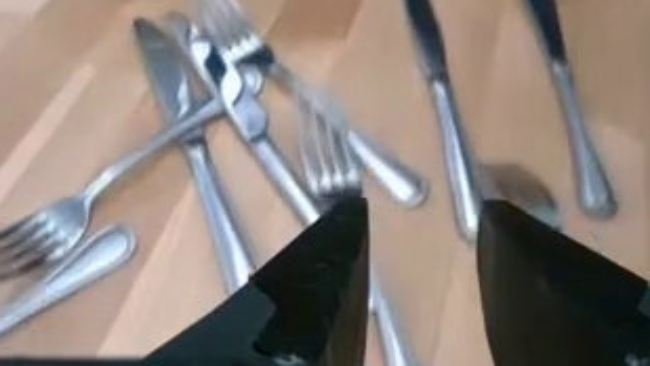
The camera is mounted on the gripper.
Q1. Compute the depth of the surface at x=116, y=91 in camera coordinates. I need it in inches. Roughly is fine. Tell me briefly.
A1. The z-distance from the camera to the surface at x=116, y=91 is 15 in.

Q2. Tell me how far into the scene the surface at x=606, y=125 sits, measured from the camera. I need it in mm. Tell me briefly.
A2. Seen from the camera, the surface at x=606, y=125 lies at a depth of 397 mm.

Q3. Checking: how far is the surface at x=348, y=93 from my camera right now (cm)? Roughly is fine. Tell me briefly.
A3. In camera coordinates, the surface at x=348, y=93 has a depth of 40 cm.

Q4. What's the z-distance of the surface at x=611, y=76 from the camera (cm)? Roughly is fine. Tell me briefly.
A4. In this image, the depth of the surface at x=611, y=76 is roughly 42 cm.

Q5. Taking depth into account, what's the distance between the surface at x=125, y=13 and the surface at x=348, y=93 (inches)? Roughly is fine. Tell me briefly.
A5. As the crow flies, the surface at x=125, y=13 to the surface at x=348, y=93 is 6 in.

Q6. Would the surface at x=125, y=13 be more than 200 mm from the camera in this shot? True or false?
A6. True

